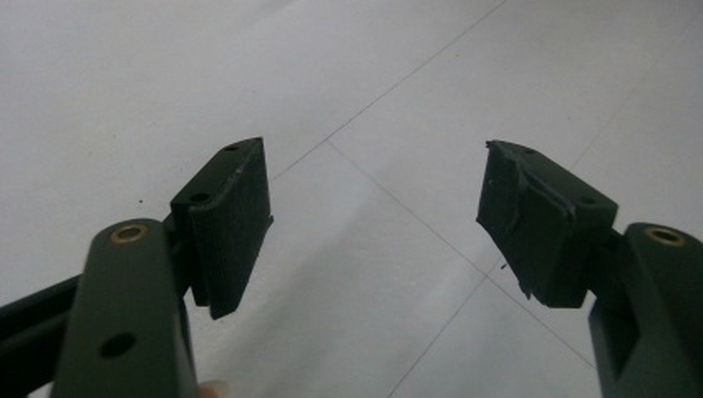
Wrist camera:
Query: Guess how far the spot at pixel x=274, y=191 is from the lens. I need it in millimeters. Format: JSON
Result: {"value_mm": 159}
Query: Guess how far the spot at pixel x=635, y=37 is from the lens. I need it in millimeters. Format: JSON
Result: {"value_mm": 214}
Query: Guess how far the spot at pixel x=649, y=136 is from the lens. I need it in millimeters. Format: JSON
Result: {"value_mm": 181}
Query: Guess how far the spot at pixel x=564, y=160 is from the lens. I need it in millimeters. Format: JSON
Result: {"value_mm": 172}
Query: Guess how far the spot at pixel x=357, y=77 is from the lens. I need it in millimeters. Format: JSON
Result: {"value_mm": 194}
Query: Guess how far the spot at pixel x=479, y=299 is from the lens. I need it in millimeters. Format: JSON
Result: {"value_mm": 140}
